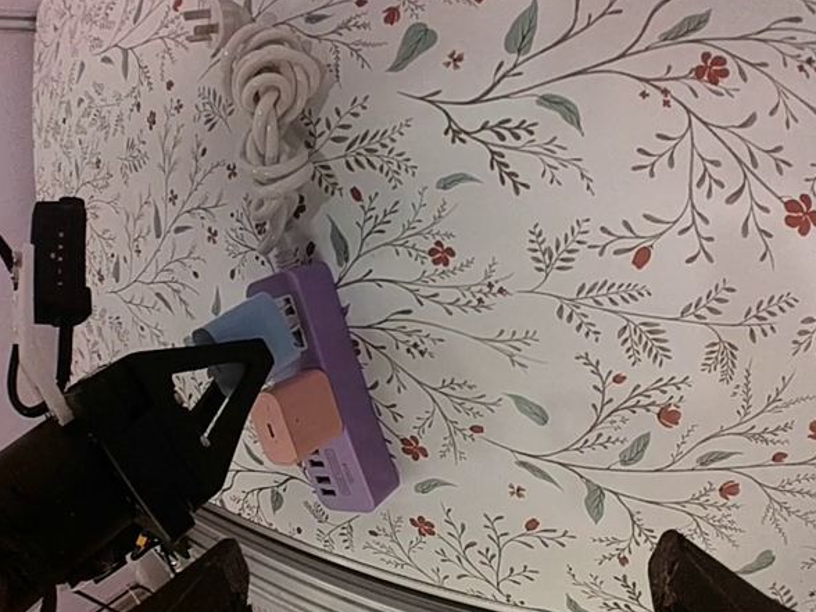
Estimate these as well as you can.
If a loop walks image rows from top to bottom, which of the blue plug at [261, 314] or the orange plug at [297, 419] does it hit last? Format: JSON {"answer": "the orange plug"}
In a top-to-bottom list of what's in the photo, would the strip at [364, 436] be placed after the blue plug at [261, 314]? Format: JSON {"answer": "yes"}
